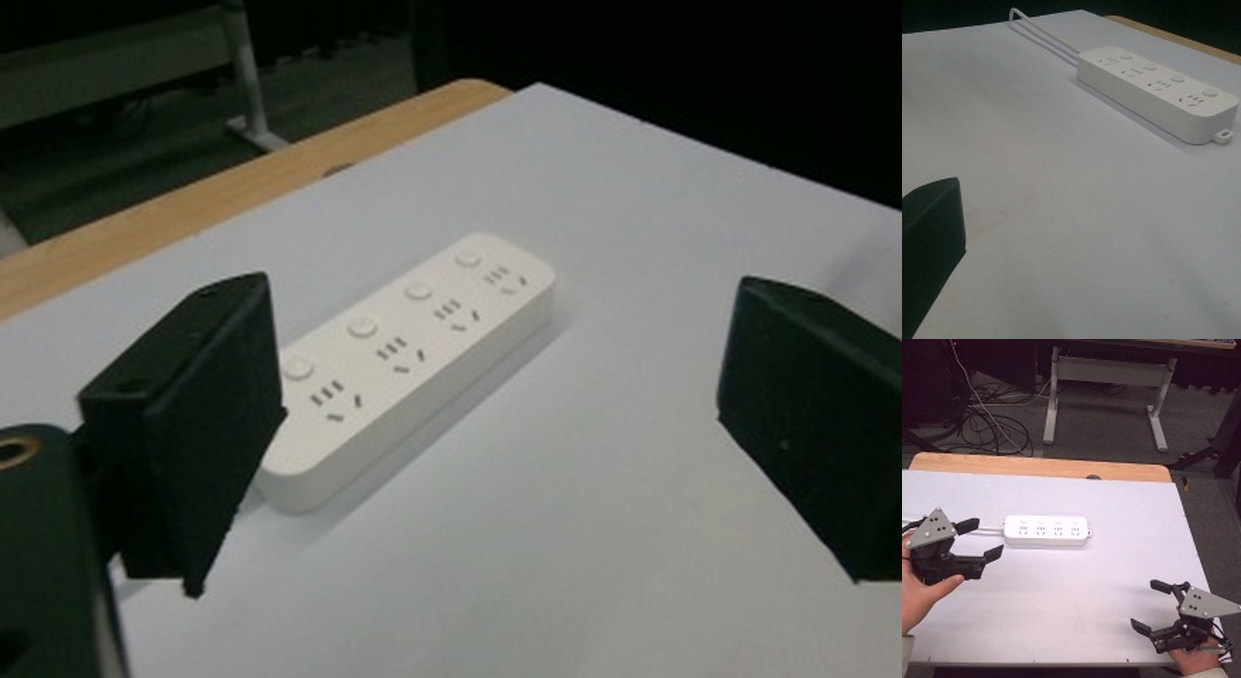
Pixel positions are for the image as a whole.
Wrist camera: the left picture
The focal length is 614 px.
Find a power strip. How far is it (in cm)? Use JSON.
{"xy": [410, 363], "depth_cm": 31.2}
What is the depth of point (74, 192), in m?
1.782
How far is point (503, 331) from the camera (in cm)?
34.0
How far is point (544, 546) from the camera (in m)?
0.273
